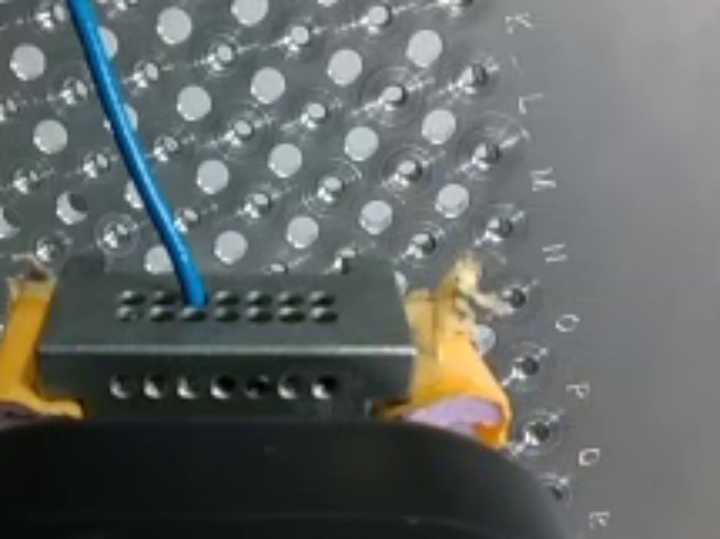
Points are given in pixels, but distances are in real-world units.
### Report the point-to-point distance between the point at (708, 205) and the point at (530, 282). Use a full sentence.
The 3D distance between the point at (708, 205) and the point at (530, 282) comes to 47 millimeters.

### How much is the distance from the point at (701, 169) to the point at (510, 128)? Use a full sentence.
The actual distance between the point at (701, 169) and the point at (510, 128) is close to 48 millimeters.

### I'd like the distance from the camera to the point at (530, 282). Use a full sentence.
The range from the camera to the point at (530, 282) is 274 millimeters.

